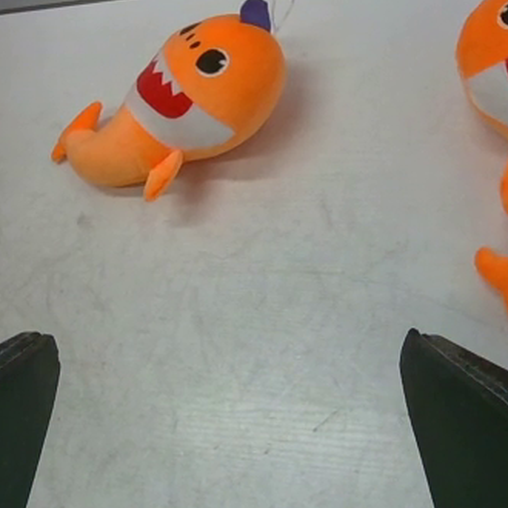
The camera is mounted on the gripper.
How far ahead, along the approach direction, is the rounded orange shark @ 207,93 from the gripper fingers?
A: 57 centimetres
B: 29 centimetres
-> B: 29 centimetres
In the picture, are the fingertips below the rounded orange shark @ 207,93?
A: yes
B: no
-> A: yes
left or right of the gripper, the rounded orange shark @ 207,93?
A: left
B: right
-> A: left
